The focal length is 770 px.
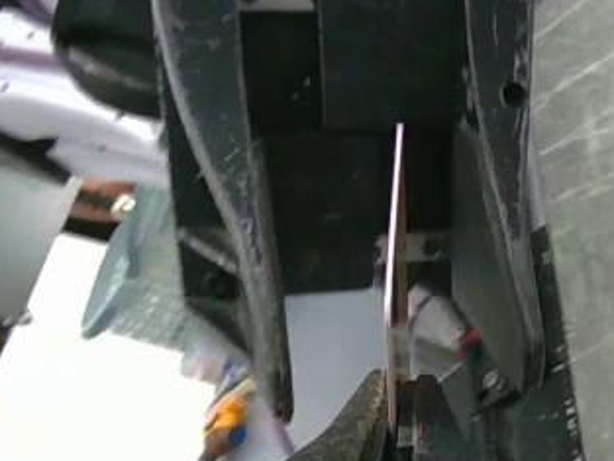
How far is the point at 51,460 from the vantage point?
2.113m

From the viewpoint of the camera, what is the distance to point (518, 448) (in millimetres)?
436

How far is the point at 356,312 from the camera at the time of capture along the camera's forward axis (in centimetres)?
72.5

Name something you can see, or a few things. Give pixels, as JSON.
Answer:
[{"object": "card", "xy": [395, 248]}]

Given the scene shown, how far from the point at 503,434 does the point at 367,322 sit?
252 mm

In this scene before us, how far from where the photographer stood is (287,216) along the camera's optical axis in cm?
23.7

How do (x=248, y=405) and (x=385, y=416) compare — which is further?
(x=248, y=405)

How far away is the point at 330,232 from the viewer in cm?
24.0

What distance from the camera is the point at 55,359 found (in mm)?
2606

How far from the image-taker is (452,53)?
0.224 metres

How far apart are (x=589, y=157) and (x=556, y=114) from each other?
0.070 metres

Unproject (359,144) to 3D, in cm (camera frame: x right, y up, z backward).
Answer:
(1.6, 2.6, -23.5)

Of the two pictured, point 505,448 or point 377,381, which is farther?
point 505,448

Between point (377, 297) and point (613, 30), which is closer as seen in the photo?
point (613, 30)

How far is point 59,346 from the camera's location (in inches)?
103.91

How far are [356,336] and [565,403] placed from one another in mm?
302

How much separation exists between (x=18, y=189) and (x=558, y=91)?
0.758m

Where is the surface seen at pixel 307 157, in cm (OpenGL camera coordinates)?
(0.1, 2.1, -23.4)
